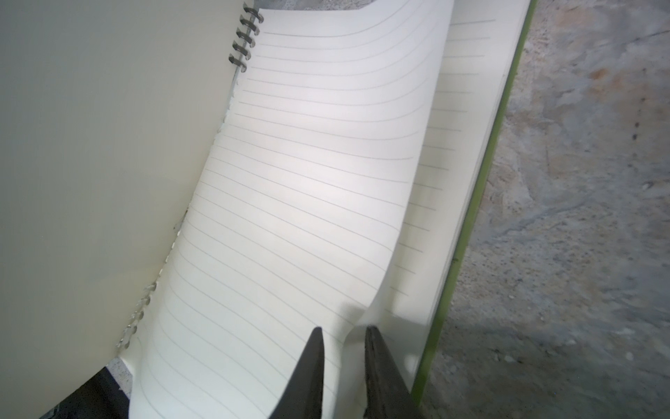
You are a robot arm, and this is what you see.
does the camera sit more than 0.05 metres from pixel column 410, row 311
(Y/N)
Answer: Y
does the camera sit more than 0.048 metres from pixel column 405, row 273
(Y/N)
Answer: Y
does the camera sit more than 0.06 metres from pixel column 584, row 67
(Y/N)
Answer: Y
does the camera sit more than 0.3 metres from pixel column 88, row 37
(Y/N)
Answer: N
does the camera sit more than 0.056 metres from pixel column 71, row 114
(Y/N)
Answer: Y
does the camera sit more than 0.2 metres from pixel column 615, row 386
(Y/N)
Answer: N
